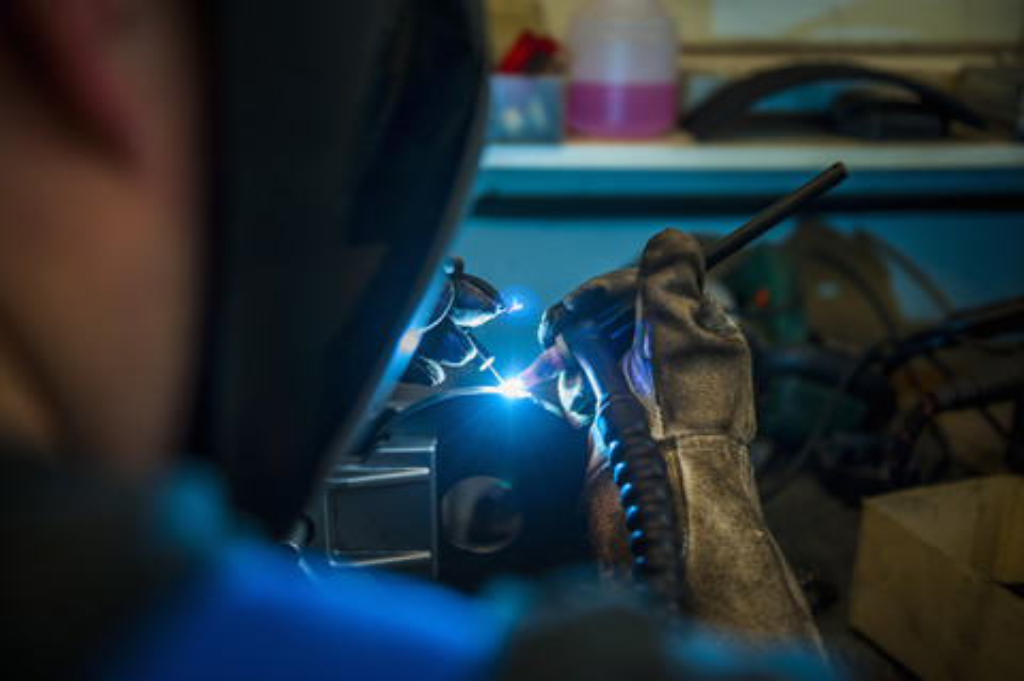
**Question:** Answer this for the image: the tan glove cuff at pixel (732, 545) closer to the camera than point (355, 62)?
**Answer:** No.

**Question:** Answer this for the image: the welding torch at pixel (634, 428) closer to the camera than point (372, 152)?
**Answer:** No.

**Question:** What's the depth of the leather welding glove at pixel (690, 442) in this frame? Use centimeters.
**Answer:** 49.2 cm.

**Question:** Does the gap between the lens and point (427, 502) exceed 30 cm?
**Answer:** Yes.

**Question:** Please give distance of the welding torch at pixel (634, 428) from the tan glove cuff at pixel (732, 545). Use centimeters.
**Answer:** 8.0 cm.

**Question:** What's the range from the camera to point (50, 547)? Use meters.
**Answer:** 0.232 m.

